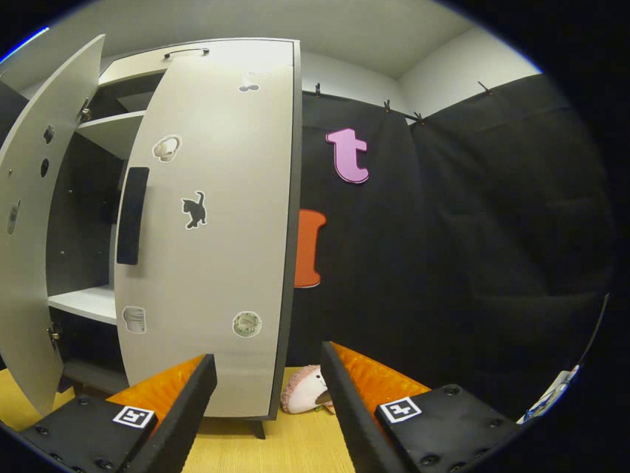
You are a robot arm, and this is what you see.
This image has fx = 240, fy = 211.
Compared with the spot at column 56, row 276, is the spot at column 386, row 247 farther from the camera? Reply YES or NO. YES
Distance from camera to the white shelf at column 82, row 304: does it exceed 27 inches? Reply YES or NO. NO
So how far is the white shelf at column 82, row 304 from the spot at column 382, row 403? About 21.0 inches apart.
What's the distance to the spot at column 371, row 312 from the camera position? 37.7 inches or so.
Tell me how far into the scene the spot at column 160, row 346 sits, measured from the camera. That's 11.1 inches.
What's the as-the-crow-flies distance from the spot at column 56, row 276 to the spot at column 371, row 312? Straight line: 42.7 inches.
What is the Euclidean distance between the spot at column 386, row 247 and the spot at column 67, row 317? Around 45.0 inches.
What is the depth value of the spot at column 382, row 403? About 3.0 inches from the camera.
